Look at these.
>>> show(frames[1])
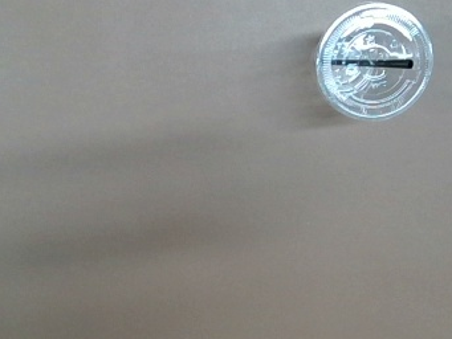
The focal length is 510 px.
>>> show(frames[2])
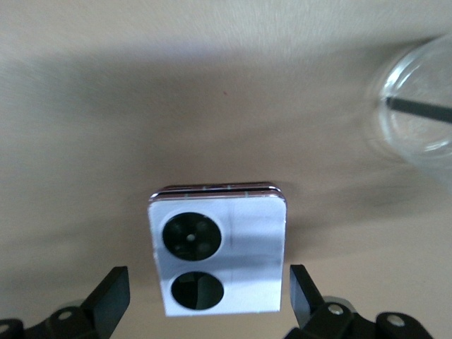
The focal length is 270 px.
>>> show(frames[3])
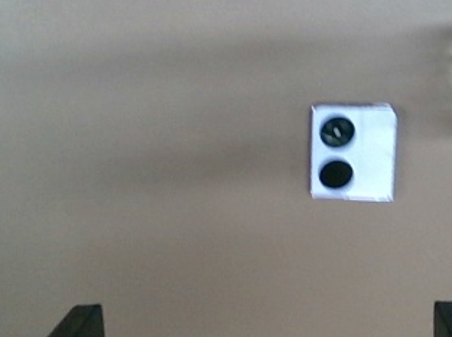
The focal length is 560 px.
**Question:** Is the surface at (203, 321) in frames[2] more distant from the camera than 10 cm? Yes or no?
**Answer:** Yes

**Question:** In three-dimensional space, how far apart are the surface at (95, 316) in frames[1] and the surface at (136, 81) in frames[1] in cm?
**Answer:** 29.8

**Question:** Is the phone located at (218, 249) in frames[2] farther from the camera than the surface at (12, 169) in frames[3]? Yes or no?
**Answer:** No

